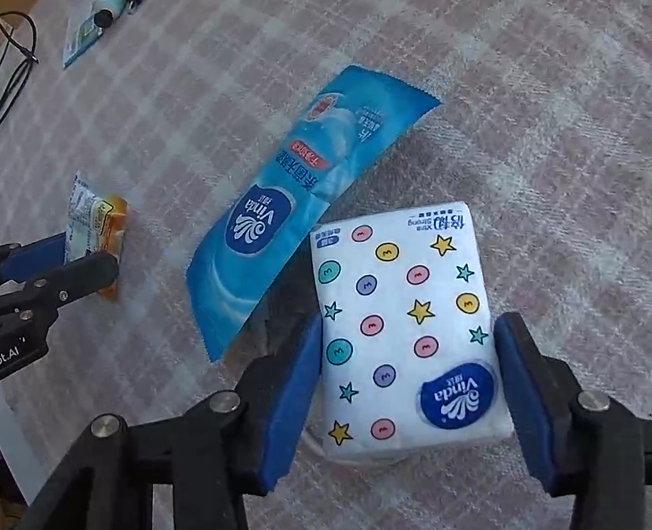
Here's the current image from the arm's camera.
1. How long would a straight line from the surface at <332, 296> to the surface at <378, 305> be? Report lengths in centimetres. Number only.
1.5
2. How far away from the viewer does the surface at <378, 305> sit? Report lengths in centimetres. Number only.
12.4
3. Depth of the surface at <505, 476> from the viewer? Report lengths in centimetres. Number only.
14.9
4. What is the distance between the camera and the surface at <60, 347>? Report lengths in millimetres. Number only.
266
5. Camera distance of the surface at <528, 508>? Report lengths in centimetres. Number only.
14.3
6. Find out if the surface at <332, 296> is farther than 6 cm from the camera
Yes
